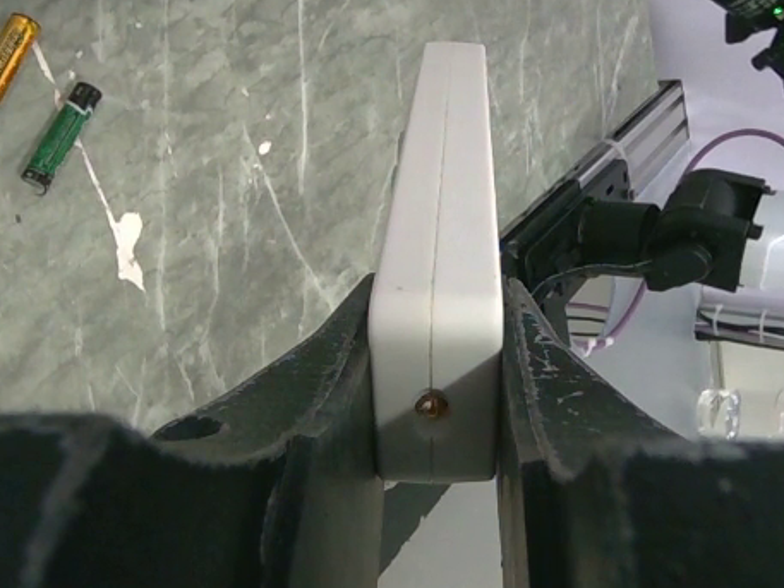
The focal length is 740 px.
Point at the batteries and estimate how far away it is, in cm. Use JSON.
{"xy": [59, 132], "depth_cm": 27.4}
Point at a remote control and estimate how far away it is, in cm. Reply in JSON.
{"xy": [440, 220], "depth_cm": 11.8}
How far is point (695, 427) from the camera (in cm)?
92.8
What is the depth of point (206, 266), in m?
0.338
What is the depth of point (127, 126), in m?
0.305
